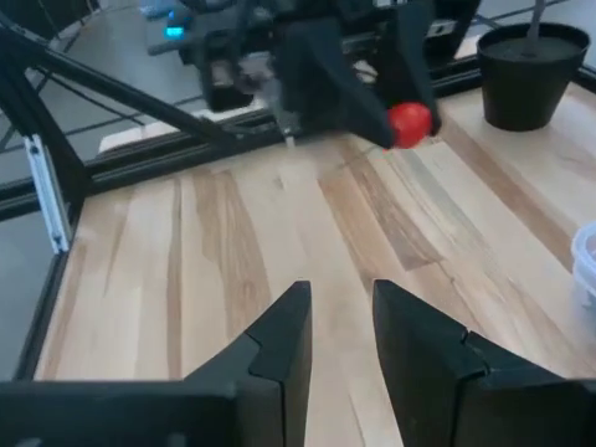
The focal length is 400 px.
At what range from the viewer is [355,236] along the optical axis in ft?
1.419

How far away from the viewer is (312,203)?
0.486 m

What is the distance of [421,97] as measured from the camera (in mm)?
222

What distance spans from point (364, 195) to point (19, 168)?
2843 millimetres

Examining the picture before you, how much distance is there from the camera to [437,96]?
608 millimetres

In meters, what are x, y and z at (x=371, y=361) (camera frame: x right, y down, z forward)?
(0.061, 0.113, 0.327)

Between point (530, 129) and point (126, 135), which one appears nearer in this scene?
point (530, 129)

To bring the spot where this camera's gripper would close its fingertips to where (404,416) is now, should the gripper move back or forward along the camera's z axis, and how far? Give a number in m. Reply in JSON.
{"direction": "back", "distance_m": 0.027}

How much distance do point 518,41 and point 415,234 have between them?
0.957ft

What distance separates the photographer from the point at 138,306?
41.7 cm

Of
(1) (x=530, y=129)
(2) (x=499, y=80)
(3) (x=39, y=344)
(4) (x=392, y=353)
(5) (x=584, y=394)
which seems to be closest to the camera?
(5) (x=584, y=394)

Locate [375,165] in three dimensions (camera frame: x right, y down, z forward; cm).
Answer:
(10.0, -7.4, 51.6)

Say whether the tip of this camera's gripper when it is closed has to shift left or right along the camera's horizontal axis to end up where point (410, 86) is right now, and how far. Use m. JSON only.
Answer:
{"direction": "right", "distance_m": 0.051}

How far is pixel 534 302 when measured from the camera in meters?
0.337

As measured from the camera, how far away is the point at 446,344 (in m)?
0.068

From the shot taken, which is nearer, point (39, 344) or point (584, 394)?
point (584, 394)

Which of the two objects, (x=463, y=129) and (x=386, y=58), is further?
(x=463, y=129)

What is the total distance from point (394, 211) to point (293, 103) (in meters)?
0.243

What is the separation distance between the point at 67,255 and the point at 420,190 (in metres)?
0.435

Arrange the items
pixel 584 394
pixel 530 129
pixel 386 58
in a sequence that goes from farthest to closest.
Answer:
pixel 530 129 → pixel 386 58 → pixel 584 394

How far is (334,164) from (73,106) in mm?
3324

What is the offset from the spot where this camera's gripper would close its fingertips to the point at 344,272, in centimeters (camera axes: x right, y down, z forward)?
(3.4, 2.9, 29.1)

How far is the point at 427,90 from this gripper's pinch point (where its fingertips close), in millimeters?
159

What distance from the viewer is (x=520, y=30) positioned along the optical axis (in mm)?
505

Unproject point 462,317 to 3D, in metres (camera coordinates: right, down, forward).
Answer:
(0.141, 0.080, 0.340)

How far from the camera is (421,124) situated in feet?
0.708

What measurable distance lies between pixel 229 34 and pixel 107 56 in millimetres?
4386
